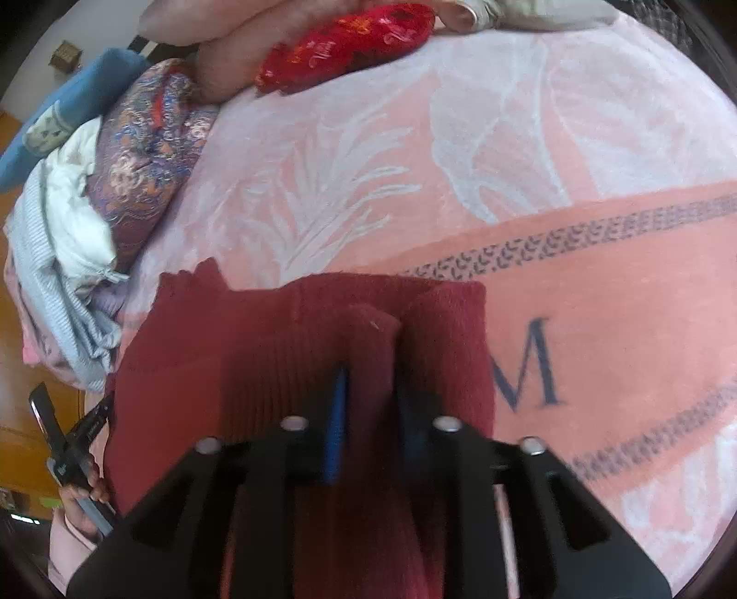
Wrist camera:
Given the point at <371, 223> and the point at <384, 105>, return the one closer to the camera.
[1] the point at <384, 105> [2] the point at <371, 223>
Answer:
[2]
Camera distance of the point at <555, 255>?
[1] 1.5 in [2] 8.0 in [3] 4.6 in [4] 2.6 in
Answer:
[3]
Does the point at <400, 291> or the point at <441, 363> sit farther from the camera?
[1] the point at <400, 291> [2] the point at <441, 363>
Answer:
[1]
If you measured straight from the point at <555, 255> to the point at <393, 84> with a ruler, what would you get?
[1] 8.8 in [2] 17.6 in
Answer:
[1]
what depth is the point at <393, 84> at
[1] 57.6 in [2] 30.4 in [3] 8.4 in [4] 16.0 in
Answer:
[3]
